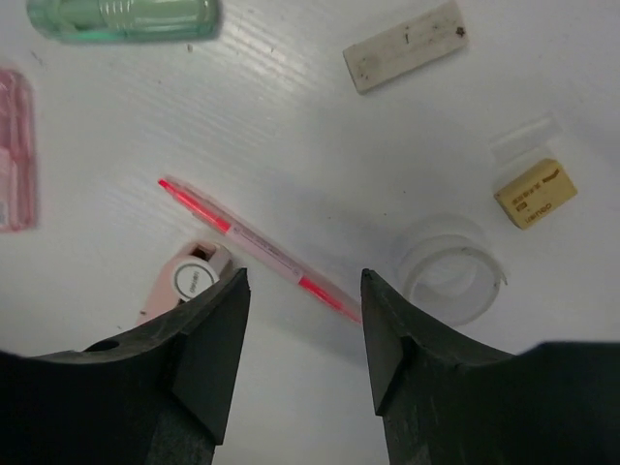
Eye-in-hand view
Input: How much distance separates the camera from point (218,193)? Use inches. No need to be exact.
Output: roughly 8 inches
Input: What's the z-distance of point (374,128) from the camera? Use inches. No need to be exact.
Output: roughly 8 inches
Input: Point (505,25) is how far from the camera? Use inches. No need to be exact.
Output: roughly 7 inches
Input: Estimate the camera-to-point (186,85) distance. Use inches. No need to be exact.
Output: roughly 7 inches
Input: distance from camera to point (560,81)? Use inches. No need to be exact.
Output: roughly 7 inches
